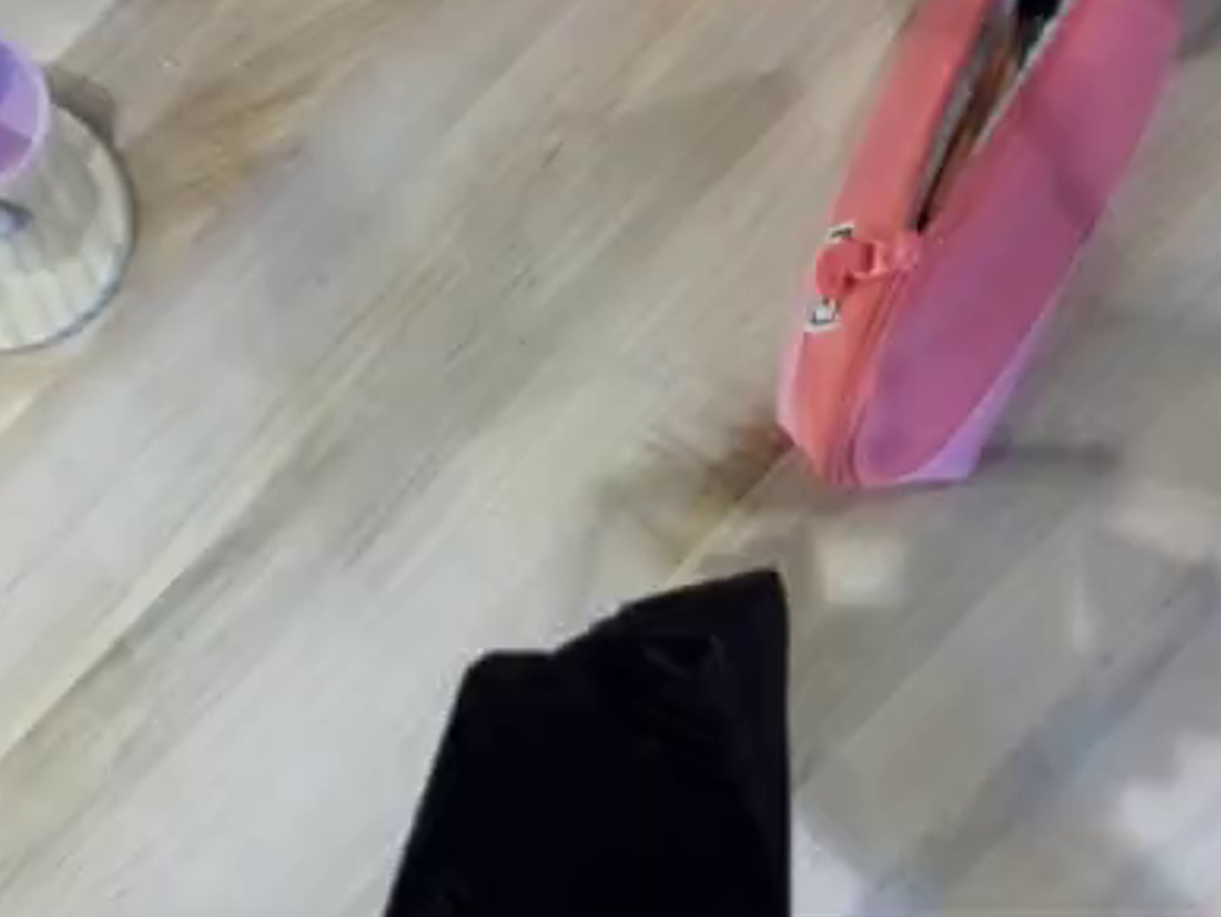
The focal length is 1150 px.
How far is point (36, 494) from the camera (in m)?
0.45
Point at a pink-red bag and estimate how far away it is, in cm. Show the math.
Location: (963, 213)
Opposite edges: (859, 151), (1082, 240)
Size in the image = √((1082 − 859)² + (240 − 151)²) = 240 px
Actual size ≈ 7.8 cm
Distance = focal length × actual size ÷ size in the image = 1150 × 7.8 ÷ 240 = 37.4 cm
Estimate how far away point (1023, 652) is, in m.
0.43
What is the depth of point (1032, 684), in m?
0.43
